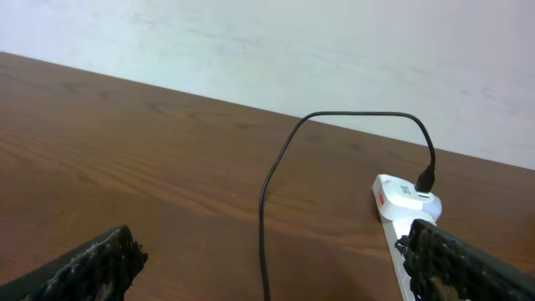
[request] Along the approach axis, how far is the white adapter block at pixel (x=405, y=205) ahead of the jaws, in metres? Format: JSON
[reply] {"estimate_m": 0.193}
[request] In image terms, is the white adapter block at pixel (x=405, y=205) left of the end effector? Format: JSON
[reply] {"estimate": false}
